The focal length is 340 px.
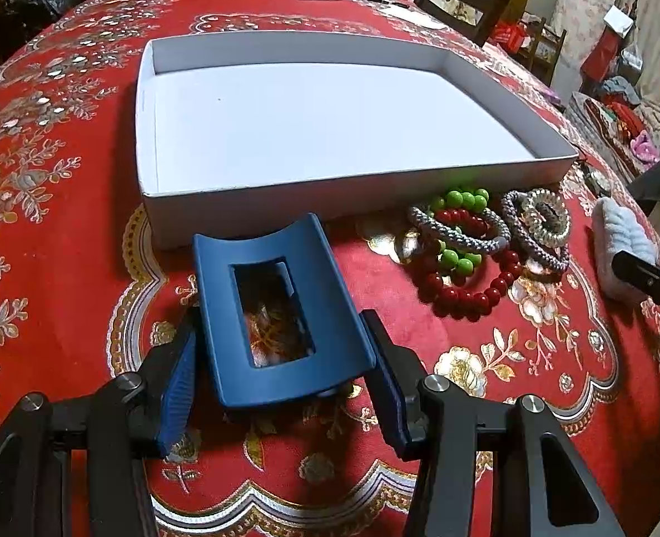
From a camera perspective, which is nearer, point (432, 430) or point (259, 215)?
point (432, 430)

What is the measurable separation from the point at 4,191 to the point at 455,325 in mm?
267

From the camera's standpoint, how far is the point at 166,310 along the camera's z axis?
126 millimetres

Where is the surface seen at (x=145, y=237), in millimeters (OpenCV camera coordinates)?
(-86, -14, 143)

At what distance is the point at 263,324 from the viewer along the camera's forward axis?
0.437 ft

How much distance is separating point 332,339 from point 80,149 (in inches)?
7.78

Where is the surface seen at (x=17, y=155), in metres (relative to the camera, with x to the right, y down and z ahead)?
(-0.214, -0.074, 0.154)

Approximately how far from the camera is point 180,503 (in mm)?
87

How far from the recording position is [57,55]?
0.252 m

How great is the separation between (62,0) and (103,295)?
883mm

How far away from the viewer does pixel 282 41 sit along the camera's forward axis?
26.5 cm

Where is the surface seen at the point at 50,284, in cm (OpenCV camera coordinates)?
(-12.4, 1.1, 11.6)

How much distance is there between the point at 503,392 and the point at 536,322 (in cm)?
5.0

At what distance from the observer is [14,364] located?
0.092 metres

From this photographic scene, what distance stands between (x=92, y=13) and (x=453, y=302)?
0.702 m

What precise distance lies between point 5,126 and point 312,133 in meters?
0.260

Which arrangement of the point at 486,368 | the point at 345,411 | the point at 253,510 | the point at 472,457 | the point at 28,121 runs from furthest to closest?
the point at 28,121 → the point at 486,368 → the point at 345,411 → the point at 253,510 → the point at 472,457

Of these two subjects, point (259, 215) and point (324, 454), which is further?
point (259, 215)

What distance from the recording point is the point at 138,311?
12.2cm

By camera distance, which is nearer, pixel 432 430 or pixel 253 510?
pixel 432 430

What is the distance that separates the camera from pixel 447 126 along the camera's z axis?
26.5 centimetres

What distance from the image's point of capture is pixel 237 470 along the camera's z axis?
0.325ft

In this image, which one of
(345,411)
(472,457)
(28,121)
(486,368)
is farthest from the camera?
(28,121)
